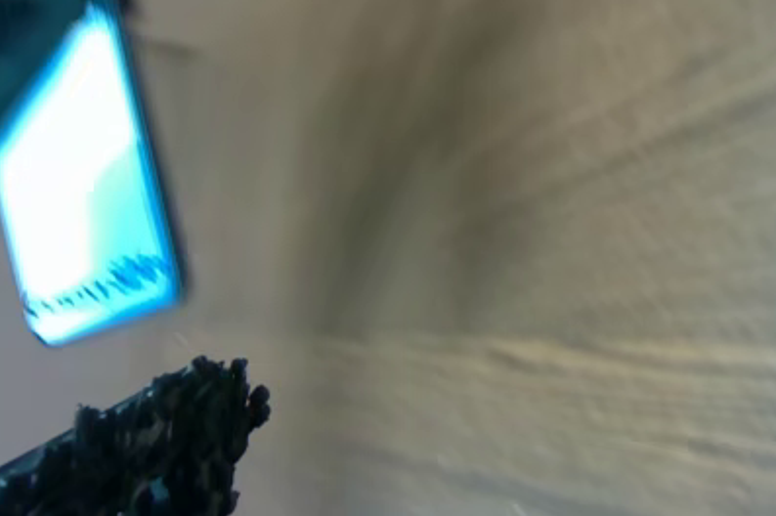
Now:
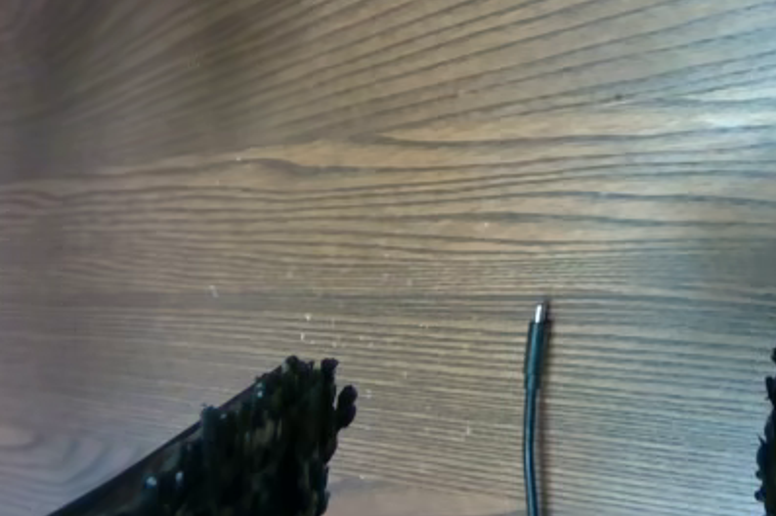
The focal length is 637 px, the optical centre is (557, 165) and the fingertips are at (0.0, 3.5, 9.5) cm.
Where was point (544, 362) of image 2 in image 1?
out of view
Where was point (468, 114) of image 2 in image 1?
[669, 334]
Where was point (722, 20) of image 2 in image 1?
out of view
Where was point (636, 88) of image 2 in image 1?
out of view
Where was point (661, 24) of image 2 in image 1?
out of view
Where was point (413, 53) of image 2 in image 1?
[618, 266]
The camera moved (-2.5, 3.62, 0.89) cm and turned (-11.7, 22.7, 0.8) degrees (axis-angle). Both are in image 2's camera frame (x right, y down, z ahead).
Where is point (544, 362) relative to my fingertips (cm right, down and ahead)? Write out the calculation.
In image 1: out of view, so can't triangulate
Depth by eye ≈ 26.2 cm
Right of the camera = (x - centre x) × depth / focal length = (544 - 557) × 26.2 / 637 = -0.5 cm
Down from the camera = (y - centre y) × depth / focal length = (362 - 165) × 26.2 / 637 = 8.1 cm
Offset = (right, down, depth) - fingertips = (-0.5, 8.1, 26.2) - (0.0, 3.5, 9.5) = (-0.5, 4.6, 16.7) cm
Between the fingers? no
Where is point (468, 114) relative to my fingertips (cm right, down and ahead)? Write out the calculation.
In image 1: (669, 334)
Lens distortion: small
Without the rotation = (669, 334) rotated by (11.7, -22.7, -0.8) degrees = (414, 200)
Disparity in y = 200 - 114 = 86 px
Pixels from centre = 200 - 165 = 35 px
Depth = (focal length × move down - pixels from centre × move ahead) / disparity = (637 × 3.62 - 35 × 0.89) / 86 = (2305.94 - 31.15) / 86 = 2274.79 / 86 = 26.5 cm
Right of the camera = (x - centre x) × depth / focal length = (468 - 557) × 26.5 / 637 = -3.7 cm
Down from the camera = (y - centre y) × depth / focal length = (114 - 165) × 26.5 / 637 = -2.1 cm
Offset = (right, down, depth) - fingertips = (-3.7, -2.1, 26.5) - (0.0, 3.5, 9.5) = (-3.7, -5.6, 17.0) cm
Between the fingers? no
